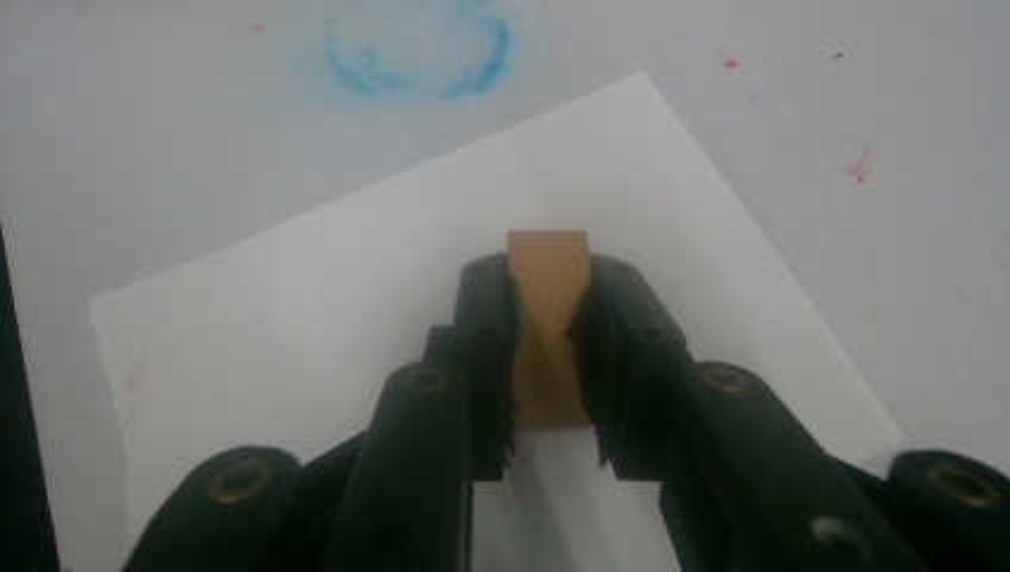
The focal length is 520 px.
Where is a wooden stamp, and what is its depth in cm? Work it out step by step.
Location: (549, 322)
Opposite edges: (550, 232), (550, 427)
Size in pixels = 427 - 232 = 195 px
Real size ≈ 3.5 cm
Distance = focal length × real size / size in pixels = 520 × 3.5 / 195 = 9.3 cm
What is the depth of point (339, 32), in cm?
13.7
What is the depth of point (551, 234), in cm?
9.6
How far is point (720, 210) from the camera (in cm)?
12.6
